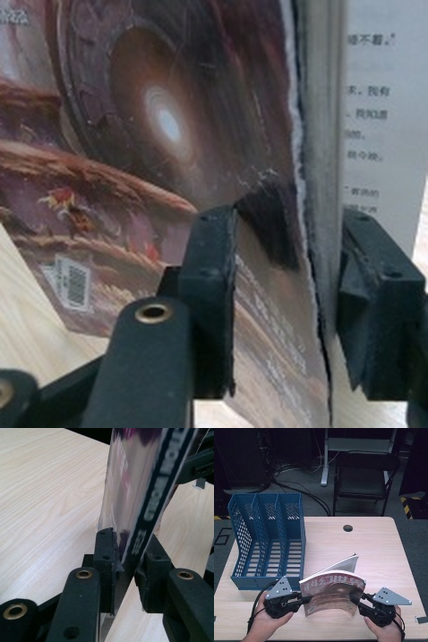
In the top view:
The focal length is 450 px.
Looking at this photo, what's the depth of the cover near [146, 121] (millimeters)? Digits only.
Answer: 133
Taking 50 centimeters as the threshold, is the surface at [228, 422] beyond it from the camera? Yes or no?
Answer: no
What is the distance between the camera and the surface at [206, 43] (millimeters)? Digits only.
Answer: 99
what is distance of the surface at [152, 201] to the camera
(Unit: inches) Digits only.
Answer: 6.2
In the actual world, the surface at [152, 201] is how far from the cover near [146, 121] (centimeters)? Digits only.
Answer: 3.3
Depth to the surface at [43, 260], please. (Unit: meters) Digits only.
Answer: 0.229
